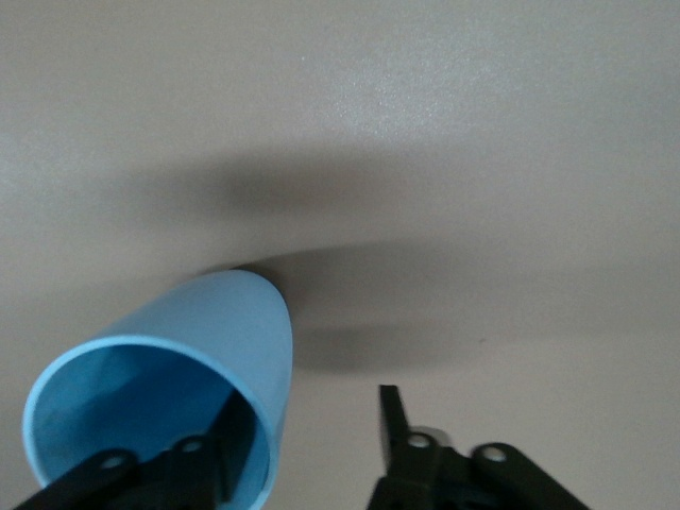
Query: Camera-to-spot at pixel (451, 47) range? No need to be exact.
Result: Roughly 19 centimetres
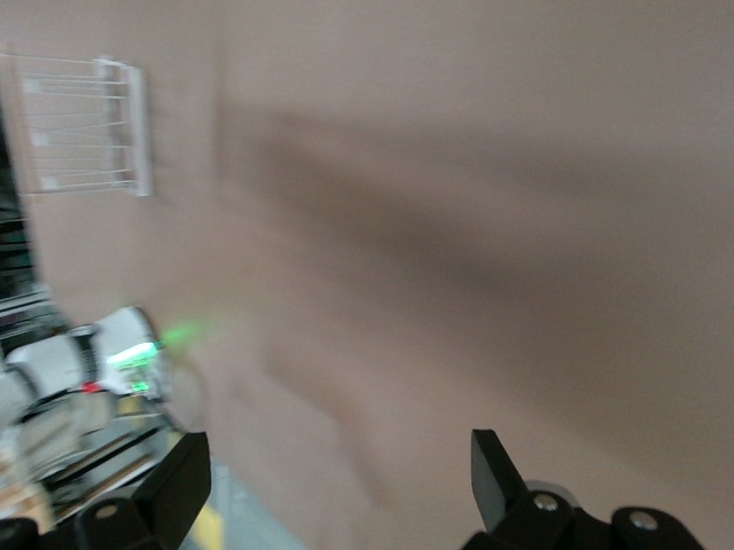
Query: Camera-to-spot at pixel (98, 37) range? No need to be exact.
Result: Roughly 83 centimetres
